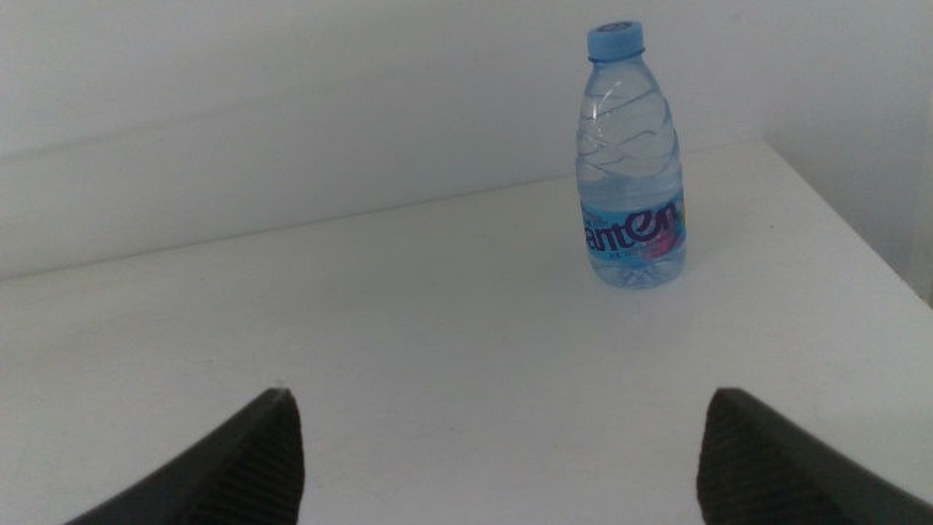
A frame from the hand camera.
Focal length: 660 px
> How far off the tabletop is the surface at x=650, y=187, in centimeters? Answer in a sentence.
Relative to the tabletop, the height of the surface at x=650, y=187 is 7 cm.
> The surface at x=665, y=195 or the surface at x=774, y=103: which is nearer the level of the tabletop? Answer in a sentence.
The one that's lower is the surface at x=774, y=103.
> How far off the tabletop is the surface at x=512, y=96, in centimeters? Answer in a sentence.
The surface at x=512, y=96 is 8 cm above the tabletop.
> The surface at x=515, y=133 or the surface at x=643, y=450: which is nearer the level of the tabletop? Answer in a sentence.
Of the surface at x=515, y=133 and the surface at x=643, y=450, the surface at x=643, y=450 is lower.
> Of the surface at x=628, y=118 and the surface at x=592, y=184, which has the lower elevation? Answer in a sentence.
Of the surface at x=628, y=118 and the surface at x=592, y=184, the surface at x=592, y=184 is lower.
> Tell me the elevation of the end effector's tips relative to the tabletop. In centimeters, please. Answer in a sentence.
To bring its tips level with the tabletop, the hand must descend 17 cm.
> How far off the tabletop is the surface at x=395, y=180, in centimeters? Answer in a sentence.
Relative to the tabletop, the height of the surface at x=395, y=180 is 2 cm.
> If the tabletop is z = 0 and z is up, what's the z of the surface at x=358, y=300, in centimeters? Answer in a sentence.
Relative to the tabletop, the height of the surface at x=358, y=300 is 0 cm.
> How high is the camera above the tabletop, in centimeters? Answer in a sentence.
The camera is 25 cm above the tabletop.
